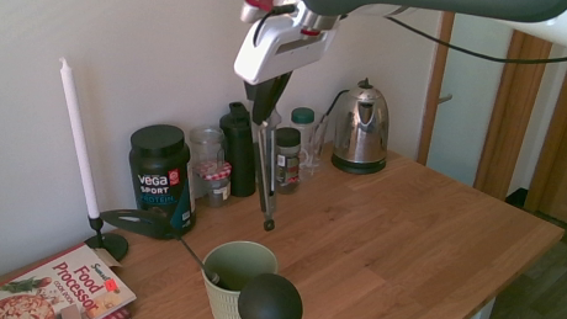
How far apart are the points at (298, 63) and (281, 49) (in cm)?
7.3
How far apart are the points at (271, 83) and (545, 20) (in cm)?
36.7
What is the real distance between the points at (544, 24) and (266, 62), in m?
0.307
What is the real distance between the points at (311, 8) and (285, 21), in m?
0.107
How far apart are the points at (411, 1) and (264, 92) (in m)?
0.307
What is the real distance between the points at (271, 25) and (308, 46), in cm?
11.1
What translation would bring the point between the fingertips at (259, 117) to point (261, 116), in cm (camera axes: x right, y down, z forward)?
0.3, 0.0, -1.5
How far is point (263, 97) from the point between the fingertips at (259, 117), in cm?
4.3
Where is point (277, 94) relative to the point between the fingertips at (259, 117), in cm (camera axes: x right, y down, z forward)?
2.6, -3.1, -3.1
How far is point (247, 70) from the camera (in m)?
0.612
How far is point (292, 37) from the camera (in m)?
0.626
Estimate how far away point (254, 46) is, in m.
0.596
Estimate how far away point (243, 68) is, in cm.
61.4
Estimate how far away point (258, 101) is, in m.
0.728
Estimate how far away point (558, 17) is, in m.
0.381
